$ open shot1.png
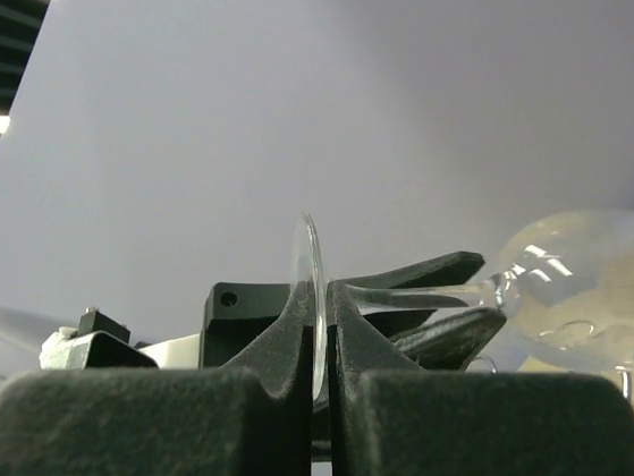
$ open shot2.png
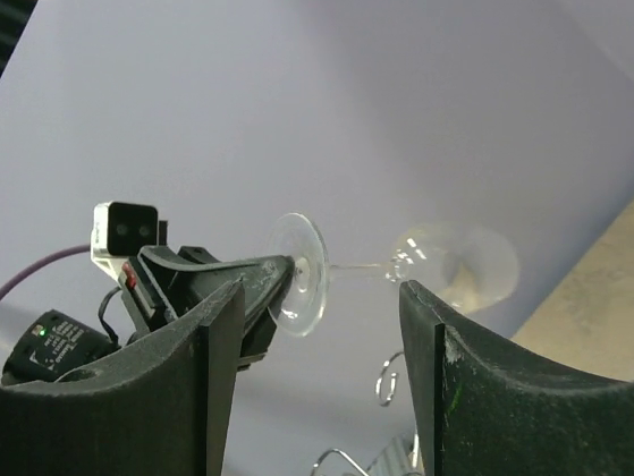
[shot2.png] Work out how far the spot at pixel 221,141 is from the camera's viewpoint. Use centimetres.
70.8
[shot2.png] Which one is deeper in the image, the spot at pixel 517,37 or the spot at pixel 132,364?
spot at pixel 517,37
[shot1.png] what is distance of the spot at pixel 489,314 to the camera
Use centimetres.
16.9
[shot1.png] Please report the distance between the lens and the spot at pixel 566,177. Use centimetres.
70.1
